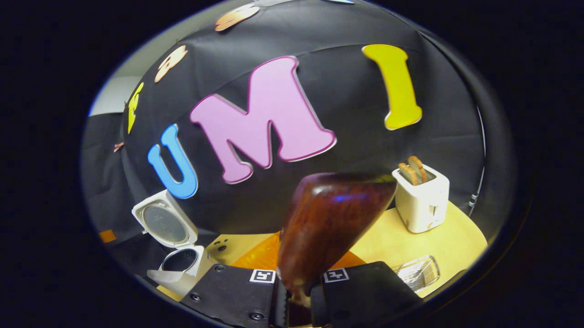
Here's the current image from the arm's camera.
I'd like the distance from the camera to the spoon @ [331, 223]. about 0.042 metres
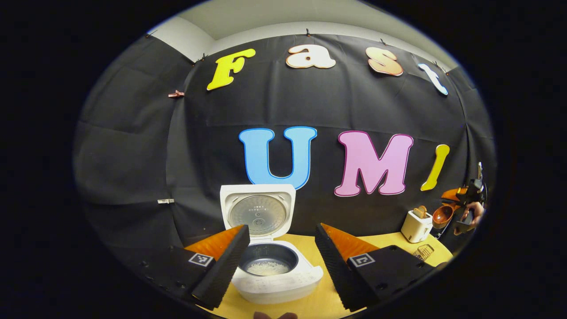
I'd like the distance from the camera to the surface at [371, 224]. about 0.574 metres
